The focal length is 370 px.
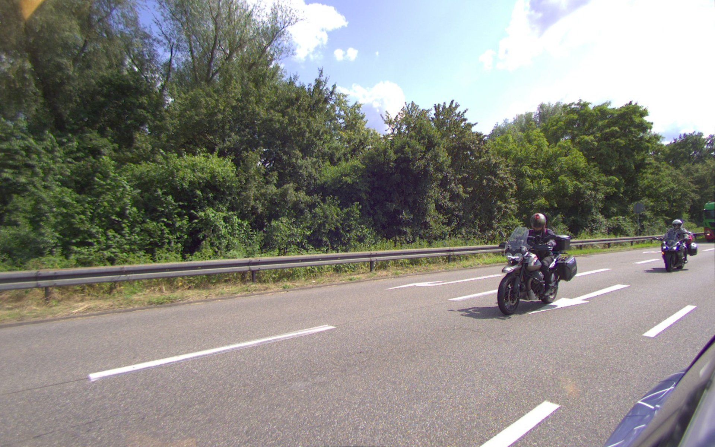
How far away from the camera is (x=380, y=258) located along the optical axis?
11.9 m

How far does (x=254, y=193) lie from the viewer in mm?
14336

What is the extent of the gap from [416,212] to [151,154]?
1178 cm

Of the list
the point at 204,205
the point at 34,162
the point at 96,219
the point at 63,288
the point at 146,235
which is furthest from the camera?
the point at 34,162

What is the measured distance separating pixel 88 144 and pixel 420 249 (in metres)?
16.8

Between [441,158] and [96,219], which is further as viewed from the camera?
[441,158]

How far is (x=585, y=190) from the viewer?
3024 centimetres

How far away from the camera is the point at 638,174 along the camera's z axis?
37.0 m

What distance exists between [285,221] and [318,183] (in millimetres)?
3556

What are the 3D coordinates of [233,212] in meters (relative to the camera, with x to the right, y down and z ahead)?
(-4.34, -0.25, 13.46)

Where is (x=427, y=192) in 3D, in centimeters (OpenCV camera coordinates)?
(366, -127, 1810)

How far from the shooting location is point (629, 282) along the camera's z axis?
959cm

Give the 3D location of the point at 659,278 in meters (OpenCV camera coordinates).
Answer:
(8.48, 1.57, 10.22)

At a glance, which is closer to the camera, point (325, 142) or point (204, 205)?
point (204, 205)

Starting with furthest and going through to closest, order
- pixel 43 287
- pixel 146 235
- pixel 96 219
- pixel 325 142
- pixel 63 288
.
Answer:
pixel 325 142, pixel 146 235, pixel 96 219, pixel 63 288, pixel 43 287

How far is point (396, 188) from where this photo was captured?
17.4 m

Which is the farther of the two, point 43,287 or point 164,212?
point 164,212

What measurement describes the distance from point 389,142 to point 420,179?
2.92 metres

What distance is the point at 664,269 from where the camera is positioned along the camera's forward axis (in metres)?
12.4

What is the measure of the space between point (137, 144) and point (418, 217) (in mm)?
12433

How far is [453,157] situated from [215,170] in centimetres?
1391

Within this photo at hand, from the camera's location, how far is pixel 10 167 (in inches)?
659

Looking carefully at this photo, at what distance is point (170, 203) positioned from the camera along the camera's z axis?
11.4 metres
